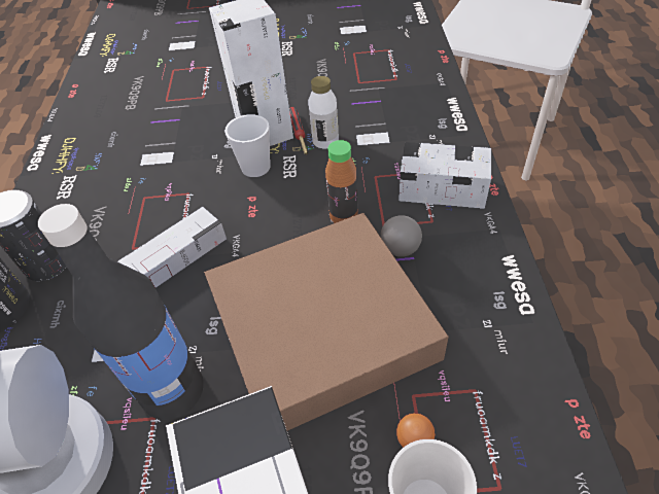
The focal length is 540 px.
With the ball @ (414,429) set to zero depth, the bottle @ (341,182) sits at seventeen centimetres.
Checking the box @ (253,63) against the point at (26,427), the farther from the camera turns out to be the box @ (253,63).
Of the point at (166,337) and the point at (189,306), the camera is closer to the point at (166,337).
The camera is separated from the point at (584,260) by one hundred seventy-one centimetres.
